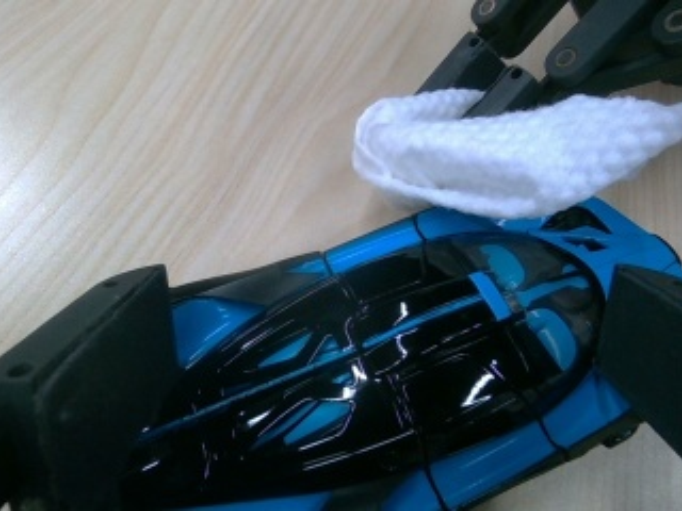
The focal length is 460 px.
<question>What length does the white wipe have?
a: 4.8 inches b: 2.6 inches</question>
<answer>b</answer>
<question>Looking at the white wipe, how wide is it (inches)?</question>
<answer>1.0 inches</answer>
<question>what is distance of the car to the camera
a: 9.2 inches b: 3.4 inches c: 2.0 inches d: 5.5 inches</question>
<answer>b</answer>
<question>What is the distance between the camera and the white wipe?
a: 4.0 inches b: 7.0 inches</question>
<answer>a</answer>
